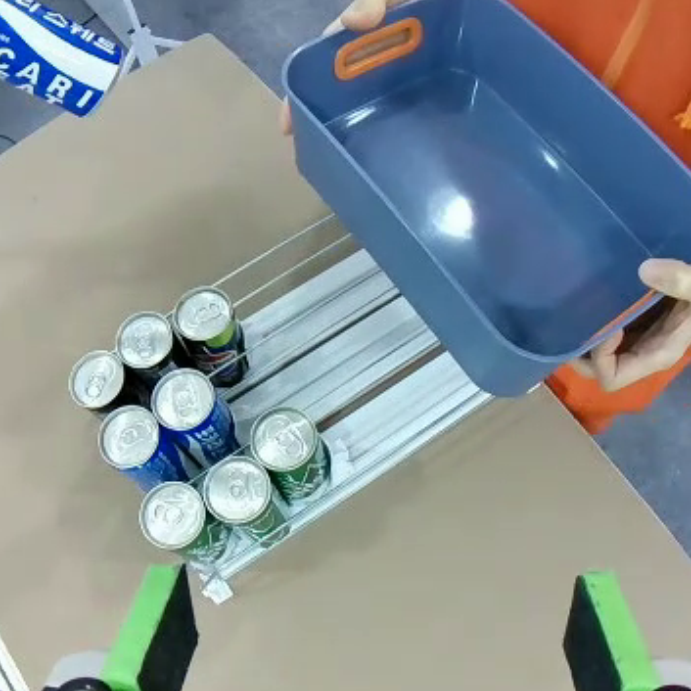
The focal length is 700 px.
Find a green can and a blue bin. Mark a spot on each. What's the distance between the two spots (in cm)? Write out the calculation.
Green can: pixel (177, 519), depth ≈ 51.0 cm
Blue bin: pixel (507, 190), depth ≈ 52.5 cm
Gap in the image plane ≈ 35.6 cm
Depth gap = 52.5 - 51.0 = 1.5 cm
Distance = sqrt(gap in the image plane^2 + depth gap^2) = sqrt(35.6^2 + 1.5^2) = 35.6 cm
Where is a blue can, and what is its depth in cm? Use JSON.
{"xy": [49, 57], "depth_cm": 35.2}
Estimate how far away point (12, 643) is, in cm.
61.0
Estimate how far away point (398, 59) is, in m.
0.512
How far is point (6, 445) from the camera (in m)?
0.683
